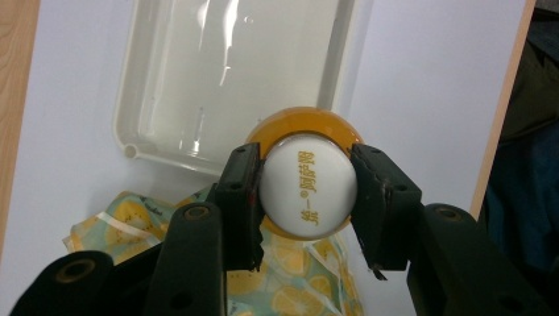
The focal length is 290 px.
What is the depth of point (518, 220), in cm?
34.0
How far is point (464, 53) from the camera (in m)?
0.28
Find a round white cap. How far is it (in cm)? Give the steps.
Location: (307, 194)
Endpoints: (297, 236), (319, 138)
Size in pixels = √((319 − 297)² + (236 − 138)²) = 100 px
Physical size ≈ 3.4 cm
Distance from the camera = focal length × physical size / size in pixels = 290 × 3.4 / 100 = 9.9 cm
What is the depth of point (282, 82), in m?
0.29
